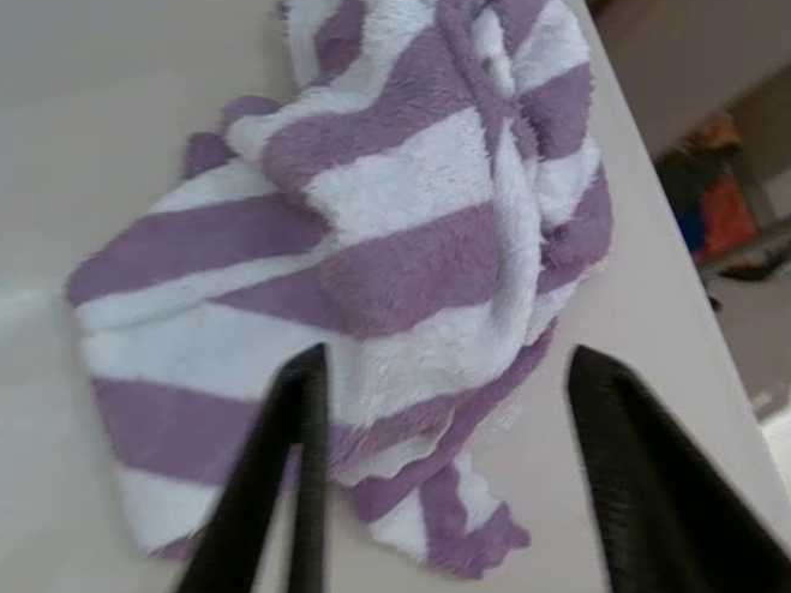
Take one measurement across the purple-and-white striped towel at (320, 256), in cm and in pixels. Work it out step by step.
True size ≈ 15.1 cm
Edge pixels: (113, 241), (579, 276)
Apparent size = sqrt((579 - 113)^2 + (276 - 241)^2) = 467 px
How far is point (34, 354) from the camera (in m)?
0.240
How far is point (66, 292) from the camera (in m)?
0.241
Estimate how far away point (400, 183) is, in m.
0.209
